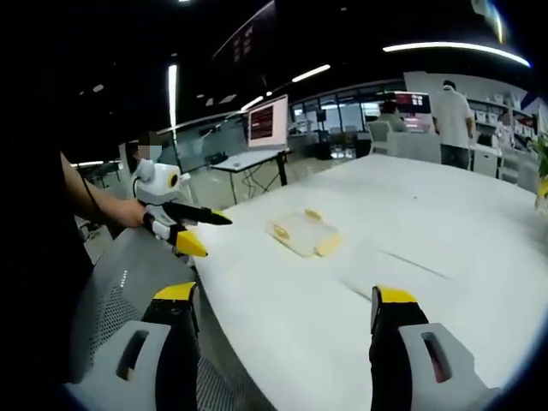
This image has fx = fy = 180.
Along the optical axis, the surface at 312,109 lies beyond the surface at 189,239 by 515.5 cm.
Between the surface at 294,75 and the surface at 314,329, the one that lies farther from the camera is the surface at 294,75.
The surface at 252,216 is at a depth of 55.9 cm.
